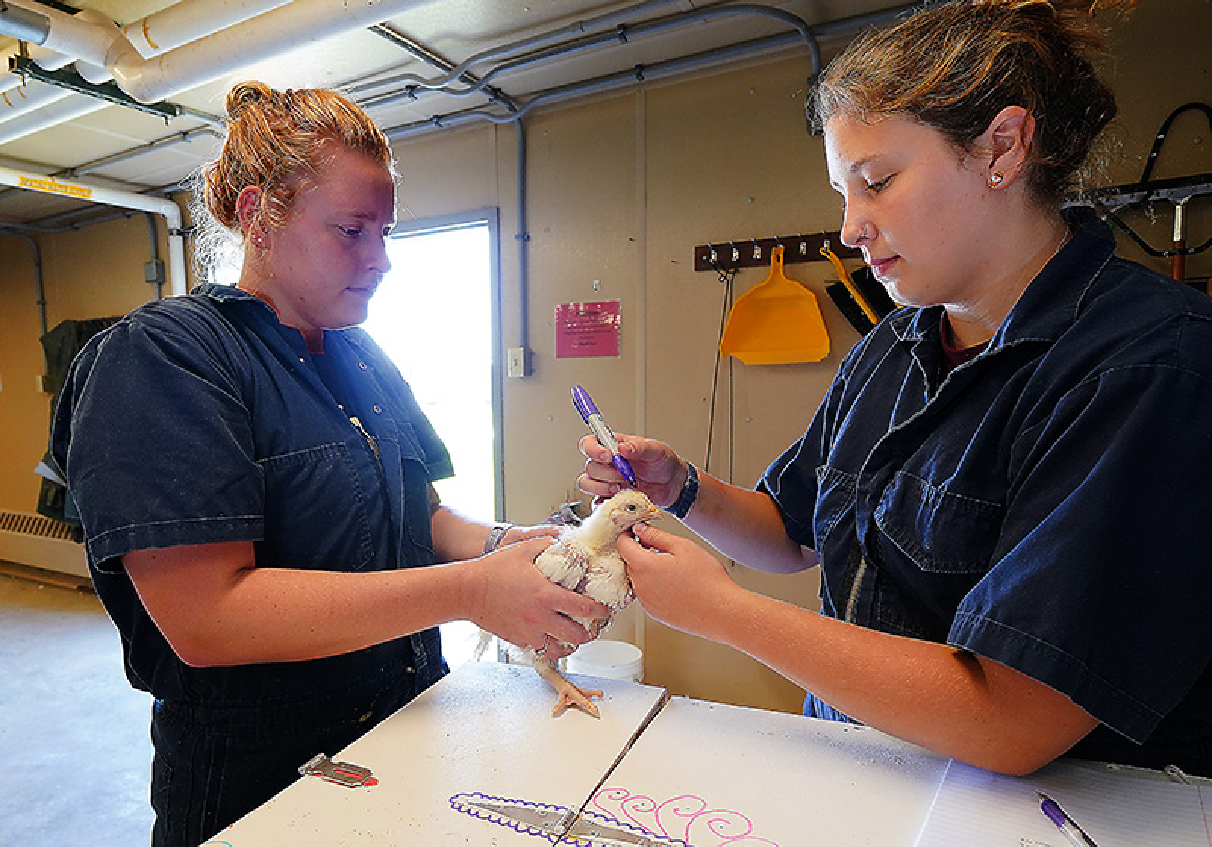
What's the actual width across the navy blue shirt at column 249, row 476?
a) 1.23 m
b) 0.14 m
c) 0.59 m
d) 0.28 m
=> c
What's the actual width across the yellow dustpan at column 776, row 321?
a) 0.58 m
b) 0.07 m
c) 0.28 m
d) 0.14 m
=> c
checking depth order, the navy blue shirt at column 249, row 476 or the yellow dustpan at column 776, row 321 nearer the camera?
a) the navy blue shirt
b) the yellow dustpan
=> a
